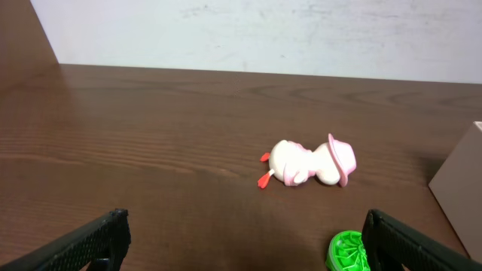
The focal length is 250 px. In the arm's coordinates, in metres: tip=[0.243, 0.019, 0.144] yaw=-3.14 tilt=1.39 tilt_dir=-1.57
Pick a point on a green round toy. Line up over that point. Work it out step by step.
Green round toy: pixel (347, 253)
Spot straight below the gripper: below the picture
Gap right in the picture ≈ 0.099 m
Gap up in the picture ≈ 0.058 m
Picture right, in the arm's axes = (cos(yaw), sin(yaw)) = (cos(-3.14), sin(-3.14)) = (-1.000, -0.002)
Picture up, in the arm's axes = (-sin(yaw), cos(yaw)) = (0.002, -1.000)
Move = gap right × picture right + gap up × picture up = 0.099 × (-1.000, -0.002) + 0.058 × (0.002, -1.000) = (-0.099, -0.058) m
Goal = tip + move = (0.243, 0.019) + (-0.099, -0.058) = (0.144, -0.039) m
Length of the move = √((-0.099)² + (-0.058)²) = 0.115 m
Lined up before moving (within 0.02 m)? 0.115 ≥ 0.02, so no
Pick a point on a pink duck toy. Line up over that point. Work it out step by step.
Pink duck toy: pixel (297, 162)
Spot straight below the gripper: below the picture
Gap right in the picture ≈ 0.069 m
Gap up in the picture ≈ 0.164 m
Picture right, in the arm's axes = (cos(yaw), sin(yaw)) = (cos(-3.14), sin(-3.14)) = (-1.000, -0.002)
Picture up, in the arm's axes = (-sin(yaw), cos(yaw)) = (0.002, -1.000)
Move = gap right × picture right + gap up × picture up = 0.069 × (-1.000, -0.002) + 0.164 × (0.002, -1.000) = (-0.069, -0.164) m
Goal = tip + move = (0.243, 0.019) + (-0.069, -0.164) = (0.174, -0.145) m
Length of the move = √((-0.069)² + (-0.164)²) = 0.178 m
Lined up before moving (within 0.02 m)? 0.178 ≥ 0.02, so no
